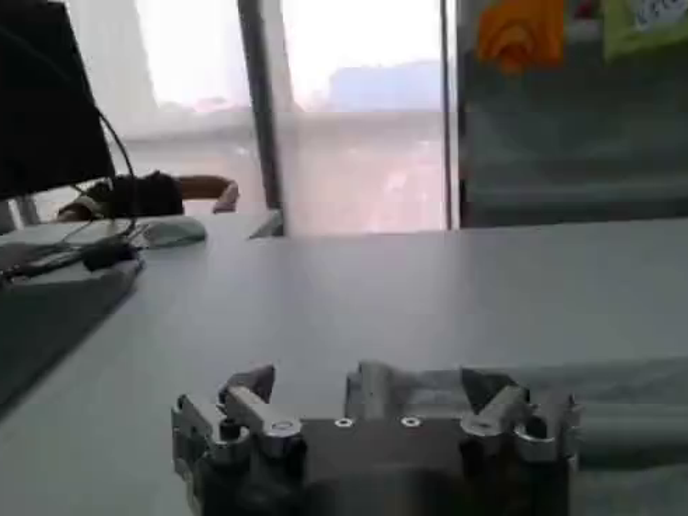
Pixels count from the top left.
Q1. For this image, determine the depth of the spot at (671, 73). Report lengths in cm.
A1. 132.4 cm

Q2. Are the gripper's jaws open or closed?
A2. Open

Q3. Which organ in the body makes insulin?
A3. The pancreas

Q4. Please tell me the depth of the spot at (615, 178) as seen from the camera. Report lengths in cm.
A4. 114.2 cm

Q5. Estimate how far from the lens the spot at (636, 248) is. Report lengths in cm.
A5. 52.2 cm

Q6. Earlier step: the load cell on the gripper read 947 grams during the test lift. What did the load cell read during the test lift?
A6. The load cell read 947 grams.

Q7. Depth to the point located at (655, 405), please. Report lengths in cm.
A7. 27.1 cm

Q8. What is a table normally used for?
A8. It gives a flat surface to put things on or work at.

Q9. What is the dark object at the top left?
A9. A computer monitor

